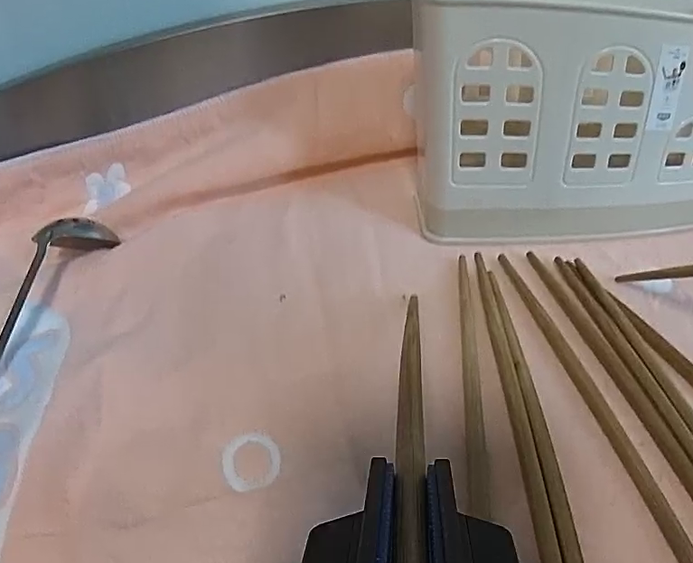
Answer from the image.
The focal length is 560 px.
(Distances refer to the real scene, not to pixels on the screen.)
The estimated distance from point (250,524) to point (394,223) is 197 millimetres.
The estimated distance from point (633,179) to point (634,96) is 54 millimetres.
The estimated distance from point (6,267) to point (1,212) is 59 millimetres.
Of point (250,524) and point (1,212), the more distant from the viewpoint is point (1,212).
